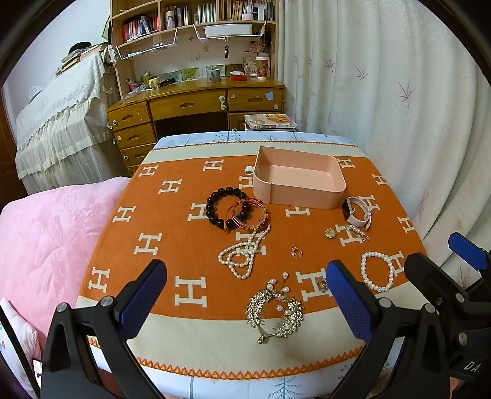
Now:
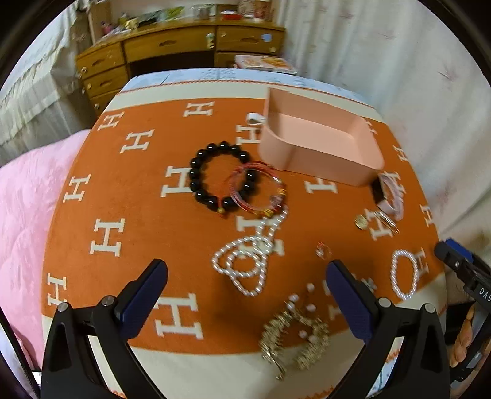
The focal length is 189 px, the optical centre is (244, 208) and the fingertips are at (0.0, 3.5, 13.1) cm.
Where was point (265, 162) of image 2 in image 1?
[256, 198]
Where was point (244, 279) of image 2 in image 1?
[238, 268]
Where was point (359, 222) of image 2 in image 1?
[328, 233]
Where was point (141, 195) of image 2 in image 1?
[174, 220]
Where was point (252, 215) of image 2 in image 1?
[245, 230]
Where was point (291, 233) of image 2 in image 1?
[272, 241]
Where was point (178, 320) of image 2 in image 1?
[191, 294]
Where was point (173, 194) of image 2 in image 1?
[195, 219]
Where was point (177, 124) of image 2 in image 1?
[198, 176]
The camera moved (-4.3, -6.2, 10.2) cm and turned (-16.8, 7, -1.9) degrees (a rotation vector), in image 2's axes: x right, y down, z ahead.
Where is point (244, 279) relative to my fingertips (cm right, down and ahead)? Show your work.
In image 1: (238, 268)
Lens distortion: small
Corrected for the turn = (238, 268) rotated by (16.8, -7, 1.9) degrees = (214, 210)
Shift in y = 210 − 279 = -69 px
Pixels from centre = 210 − 208 = 2 px
Depth = (focal length × move down − pixels from centre × move ahead) ÷ shift = (189 × (-6.2) − 2 × 10.2) ÷ (-69) = (-1171.8 − 20.4) ÷ (-69) = -1192.2 ÷ (-69) = 17.3 cm
Right of the camera ≈ 0.0 cm
Down from the camera ≈ 6.8 cm
From the fingertips = (right, down, depth) − fingertips = (0.0, 6.8, 17.3) − (0.0, 3.5, 13.1) = (0.0, 3.3, 4.2) cm
Would the fingertips close on that exact spot? no
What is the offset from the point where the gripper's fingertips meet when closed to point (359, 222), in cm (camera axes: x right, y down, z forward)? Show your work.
In image 1: (328, 233)
Lens distortion: too large to triangulate
Depth ≈ 21.3 cm
Right of the camera ≈ 14.9 cm
Down from the camera ≈ 1.9 cm
From the fingertips = (right, down, depth) − fingertips = (14.9, 1.9, 21.3) − (0.0, 3.5, 13.1) = (14.9, -1.6, 8.2) cm
Would the fingertips close on that exact spot? no
